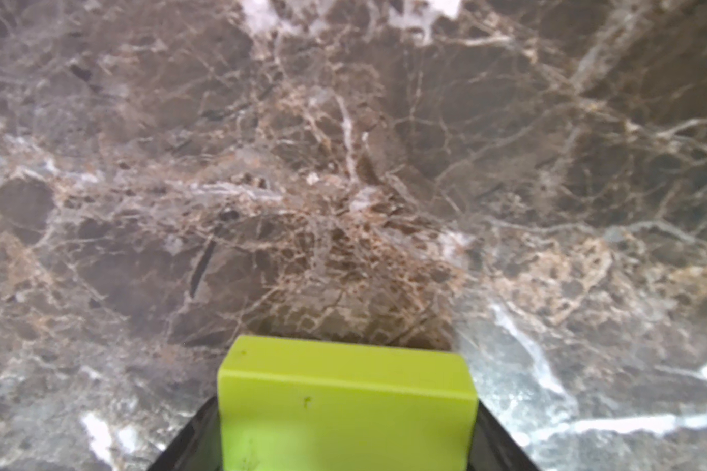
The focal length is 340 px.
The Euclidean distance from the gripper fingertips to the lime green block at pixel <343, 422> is 1.6 centimeters.
